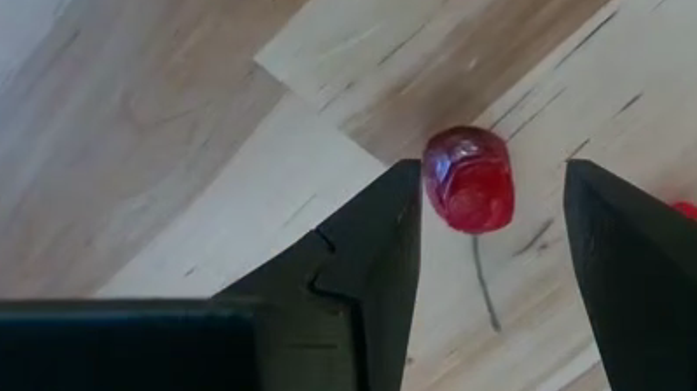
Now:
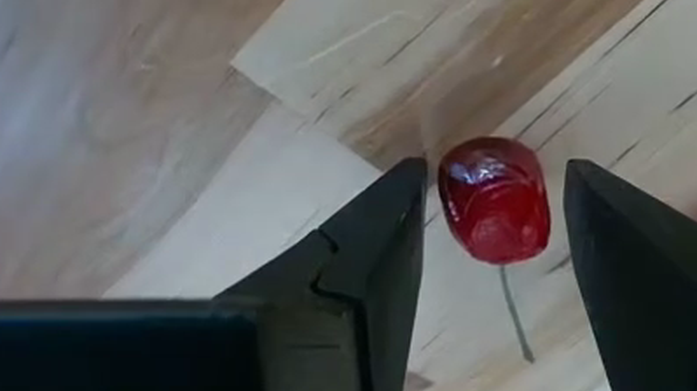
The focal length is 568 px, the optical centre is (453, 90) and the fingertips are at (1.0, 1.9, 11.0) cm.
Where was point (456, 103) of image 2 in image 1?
[439, 98]
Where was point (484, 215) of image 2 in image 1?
[459, 187]
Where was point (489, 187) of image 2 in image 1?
[463, 164]
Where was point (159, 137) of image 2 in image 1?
[190, 119]
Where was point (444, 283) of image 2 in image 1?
[425, 259]
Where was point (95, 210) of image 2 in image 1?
[129, 184]
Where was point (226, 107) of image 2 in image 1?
[248, 96]
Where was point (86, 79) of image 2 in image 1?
[134, 69]
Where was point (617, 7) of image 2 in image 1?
[571, 22]
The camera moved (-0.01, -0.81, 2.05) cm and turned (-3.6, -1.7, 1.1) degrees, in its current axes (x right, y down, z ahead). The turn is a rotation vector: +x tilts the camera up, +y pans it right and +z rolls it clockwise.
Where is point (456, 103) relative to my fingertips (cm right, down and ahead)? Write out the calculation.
Same point in image 1: (439, 98)
Lens distortion: small
Corrected for the turn = (439, 98) rotated by (3.6, 1.7, -1.1) degrees = (456, 62)
Disparity in y = 62 - 103 = -41 px
Pixels from centre = 62 - 90 = -28 px
Depth = (focal length × move down - pixels from centre × move ahead) / disparity = (568 × (-0.81) - (-28) × 2.05) / (-41) = (-460.08 - (-57.4)) / (-41) = -402.68 / (-41) = 9.8 cm
Right of the camera = (x - centre x) × depth / focal length = (456 - 453) × 9.8 / 568 = 0.1 cm
Down from the camera = (y - centre y) × depth / focal length = (103 - 90) × 9.8 / 568 = 0.2 cm
Offset = (right, down, depth) - fingertips = (0.1, 0.2, 9.8) - (1.0, 1.9, 11.0) = (-0.9, -1.7, -1.2) cm
If I closed now, would that point be between the fingertips? no
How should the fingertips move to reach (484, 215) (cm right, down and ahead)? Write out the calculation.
Same point in image 1: (459, 187)
Lens distortion: small
Corrected for the turn = (459, 187) rotated by (3.6, 1.7, -1.1) degrees = (477, 150)
Disparity in y = 150 - 215 = -65 px
Pixels from centre = 150 - 90 = 60 px
Depth = (focal length × move down - pixels from centre × move ahead) / disparity = (568 × (-0.81) - 60 × 2.05) / (-65) = (-460.08 - 123) / (-65) = -583.08 / (-65) = 9.0 cm
Right of the camera = (x - centre x) × depth / focal length = (484 - 453) × 9.0 / 568 = 0.5 cm
Down from the camera = (y - centre y) × depth / focal length = (215 - 90) × 9.0 / 568 = 2.0 cm
Offset = (right, down, depth) - fingertips = (0.5, 2.0, 9.0) - (1.0, 1.9, 11.0) = (-0.5, 0.1, -2.0) cm
If I closed now, would that point be between the fingertips? yes
